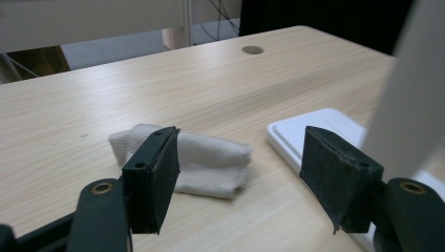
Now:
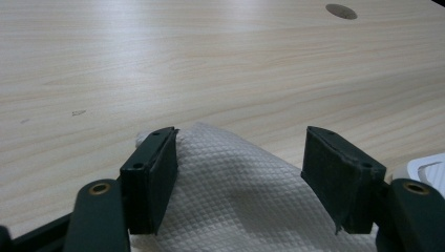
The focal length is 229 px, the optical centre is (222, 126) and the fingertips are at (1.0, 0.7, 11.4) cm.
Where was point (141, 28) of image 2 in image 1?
[116, 85]
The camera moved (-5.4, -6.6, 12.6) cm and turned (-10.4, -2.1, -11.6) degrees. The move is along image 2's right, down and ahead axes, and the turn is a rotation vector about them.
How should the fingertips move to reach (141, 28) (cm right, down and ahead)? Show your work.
In image 1: (116, 85)
Lens distortion: small
With the camera's turn undone = (116, 85) rotated by (10.4, 2.1, 11.6) degrees = (135, 20)
Parallax in y = 20 − 28 = -8 px, too small to triangulate
Estimated depth ≈ 24.7 cm
Right of the camera = (x − centre x) × depth / focal length = (141 − 222) × 24.7 / 229 = -8.7 cm
Down from the camera = (y − centre y) × depth / focal length = (28 − 126) × 24.7 / 229 = -10.6 cm
From the fingertips = (right, down, depth) − fingertips = (-8.7, -10.6, 24.7) − (1.0, 0.7, 11.4) = (-9.7, -11.3, 13.3) cm
Between the fingers? no
